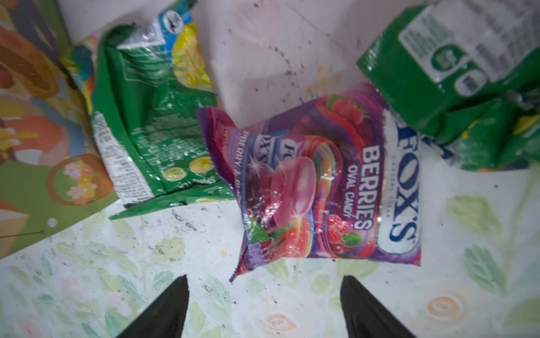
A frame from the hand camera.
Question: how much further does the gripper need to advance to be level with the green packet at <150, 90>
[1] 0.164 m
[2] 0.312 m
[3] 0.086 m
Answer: 3

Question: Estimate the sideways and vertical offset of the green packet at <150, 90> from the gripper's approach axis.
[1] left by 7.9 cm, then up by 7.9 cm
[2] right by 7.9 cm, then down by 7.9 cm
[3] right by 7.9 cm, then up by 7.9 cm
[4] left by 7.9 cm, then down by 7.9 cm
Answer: 1

